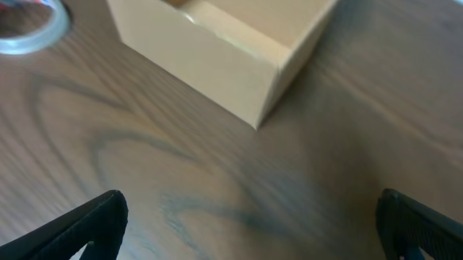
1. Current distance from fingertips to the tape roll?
around 12.9 inches
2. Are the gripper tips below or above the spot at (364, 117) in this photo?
below
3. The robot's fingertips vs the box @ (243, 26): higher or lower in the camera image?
lower
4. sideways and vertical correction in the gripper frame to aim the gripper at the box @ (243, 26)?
0.4 inches left, then 1.4 inches up
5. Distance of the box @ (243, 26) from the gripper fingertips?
around 11.8 inches
